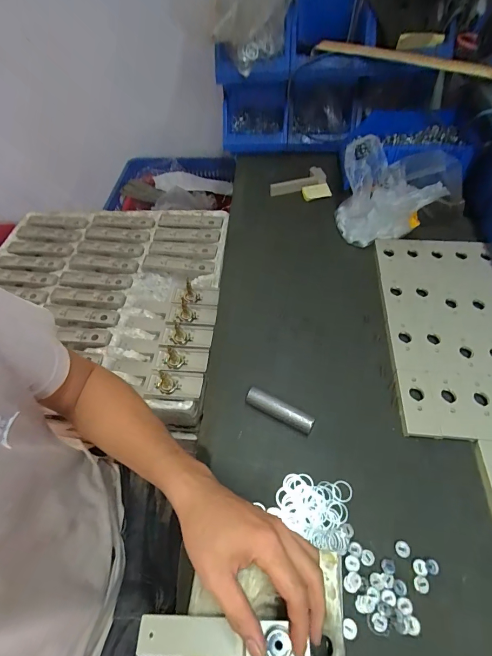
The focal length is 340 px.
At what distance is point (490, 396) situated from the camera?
18.42 inches

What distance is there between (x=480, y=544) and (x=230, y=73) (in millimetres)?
866

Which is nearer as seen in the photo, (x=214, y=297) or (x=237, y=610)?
(x=237, y=610)

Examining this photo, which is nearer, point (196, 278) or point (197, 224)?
point (196, 278)

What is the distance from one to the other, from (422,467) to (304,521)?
6.45 inches

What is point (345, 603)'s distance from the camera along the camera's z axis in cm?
34.8

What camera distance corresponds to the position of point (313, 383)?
51.6 centimetres

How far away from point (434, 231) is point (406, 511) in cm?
55.3

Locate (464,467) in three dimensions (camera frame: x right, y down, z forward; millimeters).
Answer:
(270, 172, 423)

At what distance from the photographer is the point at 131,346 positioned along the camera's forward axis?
2.124ft

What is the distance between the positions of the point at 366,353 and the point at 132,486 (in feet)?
1.367

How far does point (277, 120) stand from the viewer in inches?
33.89

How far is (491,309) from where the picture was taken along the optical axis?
1.818 ft

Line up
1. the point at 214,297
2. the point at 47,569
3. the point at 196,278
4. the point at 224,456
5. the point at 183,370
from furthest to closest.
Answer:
the point at 196,278, the point at 214,297, the point at 183,370, the point at 224,456, the point at 47,569

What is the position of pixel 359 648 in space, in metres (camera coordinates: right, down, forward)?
(0.108, 0.306, 0.327)

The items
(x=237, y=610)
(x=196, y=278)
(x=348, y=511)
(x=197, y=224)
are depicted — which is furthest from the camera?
(x=197, y=224)

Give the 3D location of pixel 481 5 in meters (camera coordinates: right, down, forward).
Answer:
(0.522, -0.716, 0.761)

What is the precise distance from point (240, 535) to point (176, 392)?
289 mm

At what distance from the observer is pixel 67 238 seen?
2.680 feet

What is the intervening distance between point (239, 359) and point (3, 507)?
365 mm

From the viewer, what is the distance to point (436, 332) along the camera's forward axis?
1.729 feet

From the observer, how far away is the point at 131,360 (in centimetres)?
62.9
